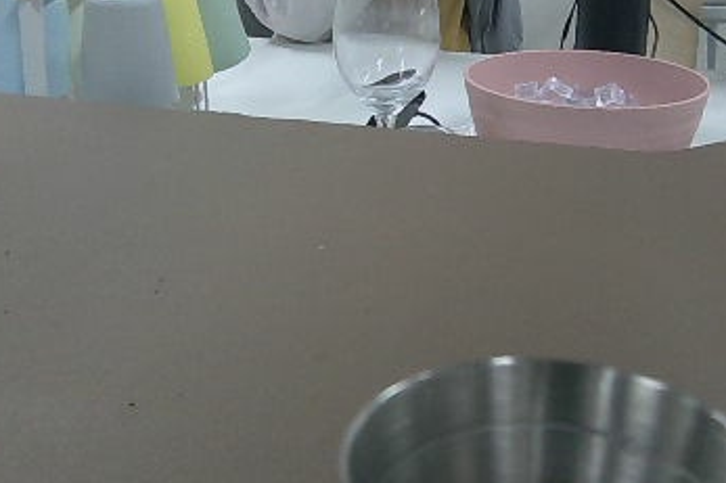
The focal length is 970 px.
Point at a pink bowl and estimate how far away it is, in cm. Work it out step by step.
Location: (561, 124)
Endpoints: (468, 88), (704, 107)
Size in pixels = √((704 - 468)² + (107 - 88)²) = 237 px
Real size ≈ 17.6 cm
Depth = focal length · real size / size in pixels = 970 · 17.6 / 237 = 72.0 cm
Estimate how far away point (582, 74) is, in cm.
85.6
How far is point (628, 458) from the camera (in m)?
0.123
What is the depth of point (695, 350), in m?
0.358
